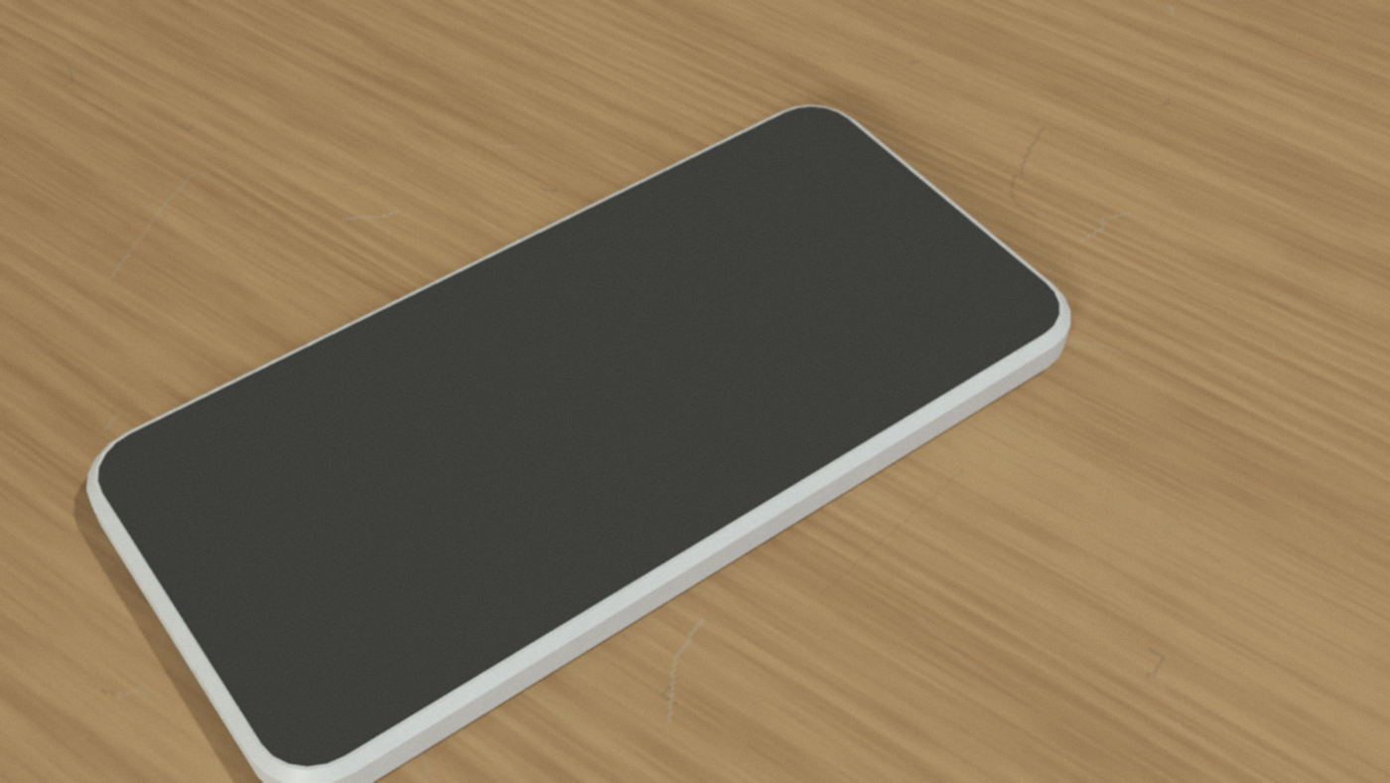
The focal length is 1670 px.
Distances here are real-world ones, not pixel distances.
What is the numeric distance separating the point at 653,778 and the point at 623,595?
26 millimetres

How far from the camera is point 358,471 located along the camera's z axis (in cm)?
25.3

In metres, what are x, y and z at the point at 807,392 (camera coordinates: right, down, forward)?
(0.018, 0.000, 0.264)

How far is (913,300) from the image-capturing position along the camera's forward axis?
277 mm

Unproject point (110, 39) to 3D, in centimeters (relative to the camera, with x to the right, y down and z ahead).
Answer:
(-11.6, -7.0, 33.2)

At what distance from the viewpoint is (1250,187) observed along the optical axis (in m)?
0.307

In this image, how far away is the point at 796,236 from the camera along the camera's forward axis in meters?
0.286

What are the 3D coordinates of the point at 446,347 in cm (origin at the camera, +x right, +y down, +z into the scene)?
(-4.0, -0.7, 26.9)

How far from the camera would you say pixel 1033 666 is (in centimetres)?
24.1

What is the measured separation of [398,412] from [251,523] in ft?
0.094

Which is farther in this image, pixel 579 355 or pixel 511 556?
pixel 579 355

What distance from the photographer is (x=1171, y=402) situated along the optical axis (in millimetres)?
274

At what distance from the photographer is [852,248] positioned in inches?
11.19

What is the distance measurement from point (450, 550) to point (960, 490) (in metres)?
0.080

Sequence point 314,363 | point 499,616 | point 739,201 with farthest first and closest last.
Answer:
point 739,201 > point 314,363 > point 499,616

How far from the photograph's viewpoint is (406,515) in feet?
0.812

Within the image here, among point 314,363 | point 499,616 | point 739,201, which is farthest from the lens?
point 739,201

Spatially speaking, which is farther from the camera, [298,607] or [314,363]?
[314,363]

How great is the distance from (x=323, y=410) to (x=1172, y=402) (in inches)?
5.37

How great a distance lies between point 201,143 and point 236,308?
44 mm

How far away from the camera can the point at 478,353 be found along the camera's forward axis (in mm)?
268

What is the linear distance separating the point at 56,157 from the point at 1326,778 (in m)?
0.240
